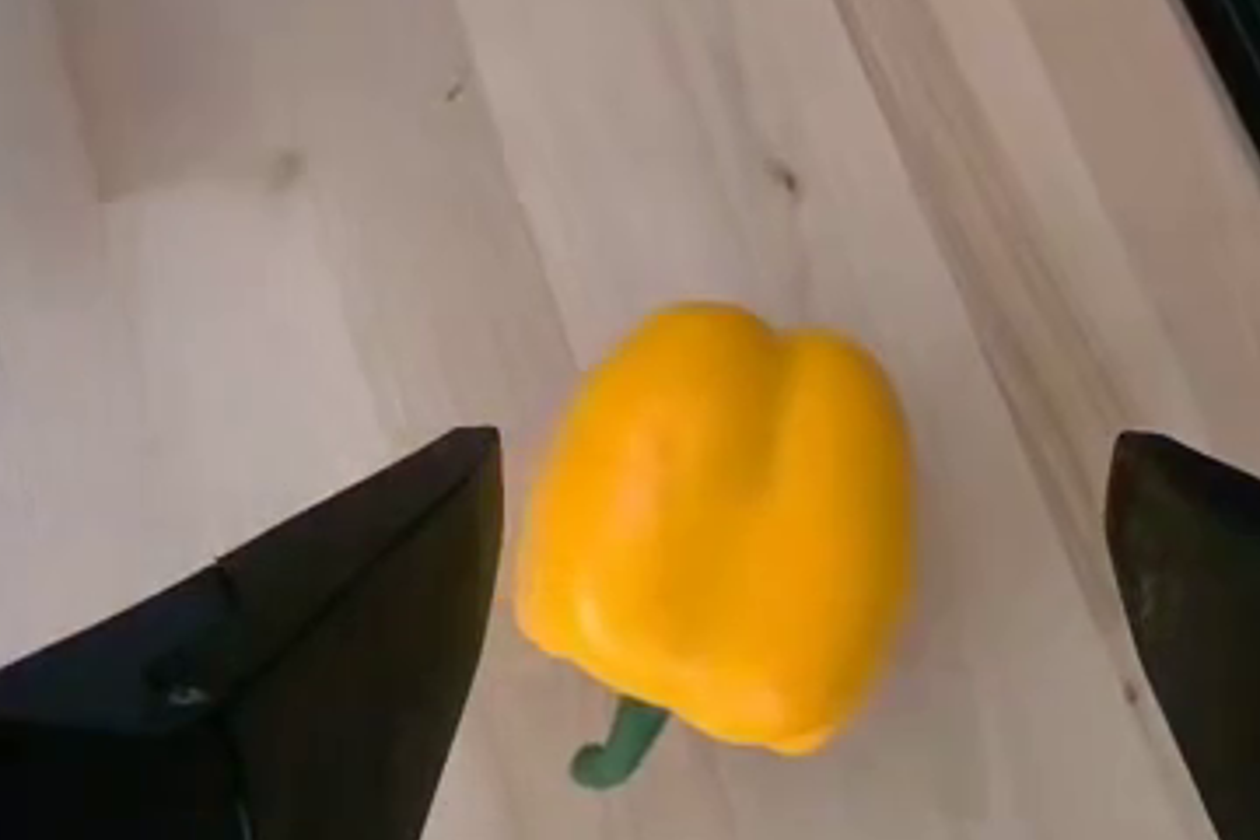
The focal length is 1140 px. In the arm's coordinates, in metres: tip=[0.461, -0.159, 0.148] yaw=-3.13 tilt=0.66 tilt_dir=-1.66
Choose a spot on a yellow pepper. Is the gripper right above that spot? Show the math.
Yellow pepper: at (712, 586)
Spot straight below the gripper: (732, 549)
Offset right in the picture ≈ -0.003 m
Offset up in the picture ≈ -0.006 m
Picture right, in the arm's axes = (cos(yaw), sin(yaw)) = (cos(-3.13), sin(-3.13)) = (-1.000, -0.012)
Picture up, in the arm's axes = (-sin(yaw), cos(yaw)) = (0.012, -1.000)
Move = offset right · picture right + offset up · picture up = -0.003 · (-1.000, -0.012) + (-0.006) · (0.012, -1.000) = (0.003, 0.006) m
Target = tip + move = (0.461, -0.159) + (0.003, 0.006) = (0.464, -0.153) m
Distance to move = √(0.003² + 0.006²) = 0.007 m
Lined up (within 0.02 m)? 0.007 < 0.02, so yes
